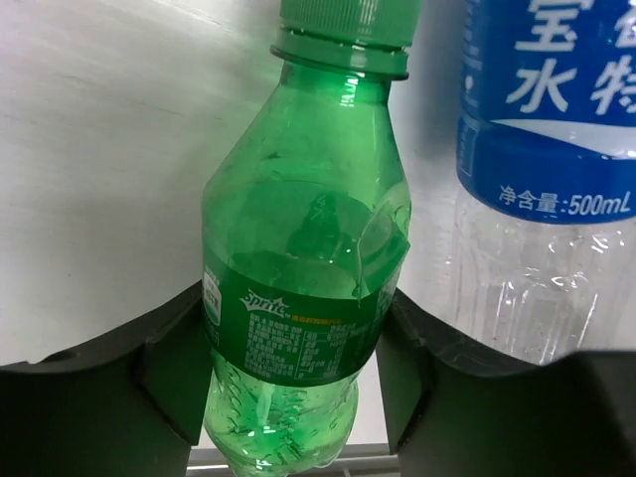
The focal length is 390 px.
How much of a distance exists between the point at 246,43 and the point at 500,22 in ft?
0.22

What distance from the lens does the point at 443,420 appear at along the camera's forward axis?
0.223 ft

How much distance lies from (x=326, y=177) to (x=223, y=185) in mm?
26

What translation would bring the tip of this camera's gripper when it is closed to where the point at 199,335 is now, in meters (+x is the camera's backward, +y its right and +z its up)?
(0.031, -0.028, -0.012)

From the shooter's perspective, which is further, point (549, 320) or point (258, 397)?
point (549, 320)

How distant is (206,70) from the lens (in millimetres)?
114

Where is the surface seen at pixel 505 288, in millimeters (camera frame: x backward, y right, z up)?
(-204, 103, -24)

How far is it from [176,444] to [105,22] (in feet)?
0.37

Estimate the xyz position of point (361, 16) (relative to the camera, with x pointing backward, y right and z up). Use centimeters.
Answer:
(-7.4, 1.0, 4.3)

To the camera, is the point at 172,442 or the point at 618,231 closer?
the point at 172,442

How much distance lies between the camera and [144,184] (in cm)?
12.8

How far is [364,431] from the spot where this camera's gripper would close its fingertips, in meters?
0.15

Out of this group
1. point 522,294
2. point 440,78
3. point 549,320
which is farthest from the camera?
point 549,320

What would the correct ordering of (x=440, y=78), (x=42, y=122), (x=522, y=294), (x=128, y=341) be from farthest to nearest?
(x=522, y=294)
(x=440, y=78)
(x=42, y=122)
(x=128, y=341)

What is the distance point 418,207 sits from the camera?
0.530ft

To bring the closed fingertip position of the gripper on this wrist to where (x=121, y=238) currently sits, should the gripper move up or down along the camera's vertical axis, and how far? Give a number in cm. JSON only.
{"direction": "up", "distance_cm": 1.8}

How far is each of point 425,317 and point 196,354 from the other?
0.219ft

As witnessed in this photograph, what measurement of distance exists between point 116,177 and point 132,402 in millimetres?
76

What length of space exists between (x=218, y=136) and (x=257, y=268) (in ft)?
0.18

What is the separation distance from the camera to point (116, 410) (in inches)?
2.75

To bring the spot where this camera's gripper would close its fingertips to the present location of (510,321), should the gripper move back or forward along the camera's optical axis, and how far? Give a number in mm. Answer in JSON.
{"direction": "forward", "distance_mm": 73}

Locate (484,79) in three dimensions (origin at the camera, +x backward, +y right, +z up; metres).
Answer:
(-0.102, 0.046, 0.043)

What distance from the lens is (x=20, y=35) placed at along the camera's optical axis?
9.9 cm

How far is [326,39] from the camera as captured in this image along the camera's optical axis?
3.03 inches

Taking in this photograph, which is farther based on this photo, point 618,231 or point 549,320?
point 549,320

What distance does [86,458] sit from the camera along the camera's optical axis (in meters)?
0.07

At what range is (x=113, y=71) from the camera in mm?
108
